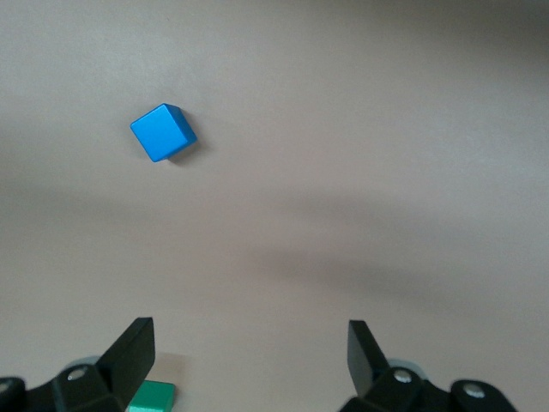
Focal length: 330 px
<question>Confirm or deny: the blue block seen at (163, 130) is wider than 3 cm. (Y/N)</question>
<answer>Y</answer>
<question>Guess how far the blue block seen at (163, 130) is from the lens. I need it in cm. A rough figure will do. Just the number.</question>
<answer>37</answer>
